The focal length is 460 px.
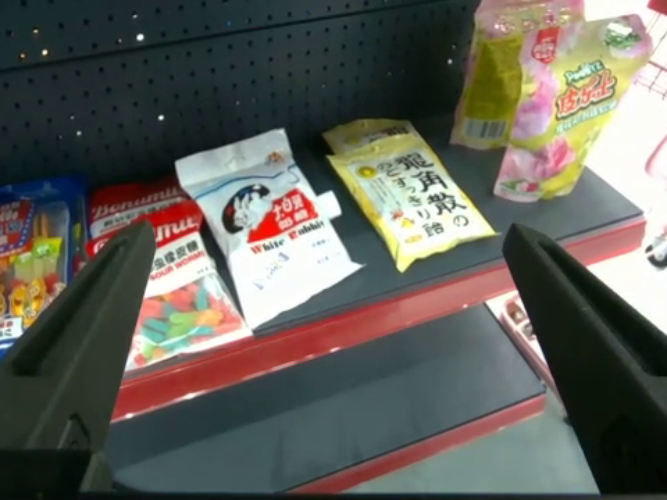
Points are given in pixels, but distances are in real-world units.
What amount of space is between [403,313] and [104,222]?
357mm

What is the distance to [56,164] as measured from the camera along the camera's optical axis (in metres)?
0.532

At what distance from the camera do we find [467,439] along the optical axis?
0.816 metres

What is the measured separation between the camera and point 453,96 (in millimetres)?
713

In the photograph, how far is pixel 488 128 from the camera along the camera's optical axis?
2.122 feet

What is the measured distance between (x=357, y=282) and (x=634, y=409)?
410mm

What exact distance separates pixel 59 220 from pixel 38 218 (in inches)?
0.92

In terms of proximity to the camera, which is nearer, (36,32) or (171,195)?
(36,32)

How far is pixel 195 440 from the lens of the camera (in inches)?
28.70

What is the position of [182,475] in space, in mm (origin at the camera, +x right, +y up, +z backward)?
(-238, -357, -695)

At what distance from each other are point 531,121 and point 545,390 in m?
0.531

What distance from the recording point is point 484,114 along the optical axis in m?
0.632

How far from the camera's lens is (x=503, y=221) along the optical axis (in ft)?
1.882

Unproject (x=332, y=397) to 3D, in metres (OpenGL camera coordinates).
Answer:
(-0.002, -0.260, -0.795)

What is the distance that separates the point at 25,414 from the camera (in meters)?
0.067

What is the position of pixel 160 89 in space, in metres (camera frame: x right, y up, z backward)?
(-0.205, 0.190, -0.527)

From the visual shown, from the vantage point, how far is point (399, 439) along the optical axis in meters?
0.761

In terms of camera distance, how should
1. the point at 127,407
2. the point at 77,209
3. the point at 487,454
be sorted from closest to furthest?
the point at 127,407
the point at 77,209
the point at 487,454

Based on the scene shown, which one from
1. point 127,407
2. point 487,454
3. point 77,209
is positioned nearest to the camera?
point 127,407

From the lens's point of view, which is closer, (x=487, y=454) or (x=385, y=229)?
(x=385, y=229)

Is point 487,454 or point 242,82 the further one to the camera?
point 487,454

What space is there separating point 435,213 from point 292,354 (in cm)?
23.3

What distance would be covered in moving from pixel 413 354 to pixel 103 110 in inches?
25.49
